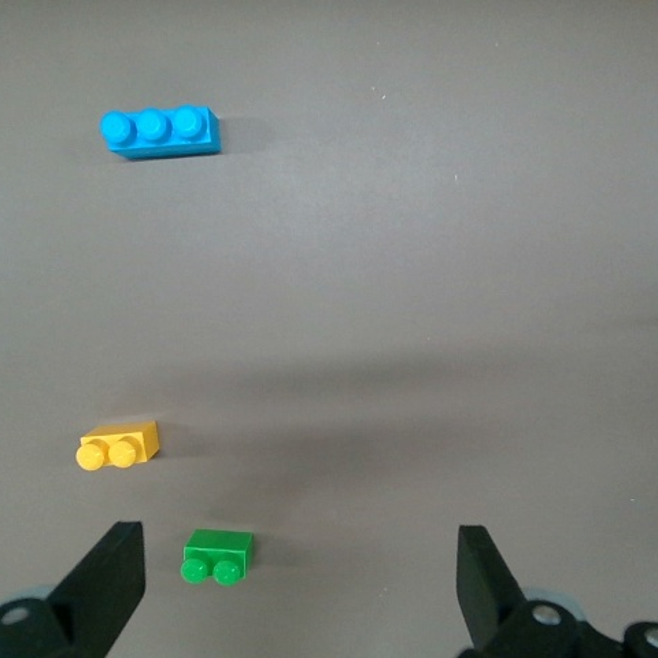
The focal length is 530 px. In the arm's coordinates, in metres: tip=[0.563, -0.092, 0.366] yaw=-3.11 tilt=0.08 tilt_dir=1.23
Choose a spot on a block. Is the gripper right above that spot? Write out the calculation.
Block: pixel (183, 130)
Spot straight below the gripper: (338, 334)
Error right in the image ≈ -0.131 m
Error up in the image ≈ 0.189 m
Image right, in the arm's axes = (cos(yaw), sin(yaw)) = (cos(-3.11), sin(-3.11)) = (-1.000, -0.032)
Image up, in the arm's axes = (-sin(yaw), cos(yaw)) = (0.032, -1.000)
Move = error right × image right + error up × image up = -0.131 × (-1.000, -0.032) + 0.189 × (0.032, -1.000) = (0.137, -0.185) m
Goal = tip + move = (0.563, -0.092) + (0.137, -0.185) = (0.700, -0.277) m
Length of the move = √(0.137² + (-0.185)²) = 0.230 m
Lined up (within 0.02 m)? 0.230 ≥ 0.02, so no
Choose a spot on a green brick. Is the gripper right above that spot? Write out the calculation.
Green brick: pixel (218, 554)
Spot straight below the gripper: (338, 334)
Error right in the image ≈ -0.122 m
Error up in the image ≈ -0.212 m
Image right, in the arm's axes = (cos(yaw), sin(yaw)) = (cos(-3.11), sin(-3.11)) = (-1.000, -0.032)
Image up, in the arm's axes = (-sin(yaw), cos(yaw)) = (0.032, -1.000)
Move = error right × image right + error up × image up = -0.122 × (-1.000, -0.032) + (-0.212) × (0.032, -1.000) = (0.115, 0.216) m
Goal = tip + move = (0.563, -0.092) + (0.115, 0.216) = (0.678, 0.124) m
Length of the move = √(0.115² + 0.216²) = 0.245 m
Lined up (within 0.02 m)? 0.245 ≥ 0.02, so no
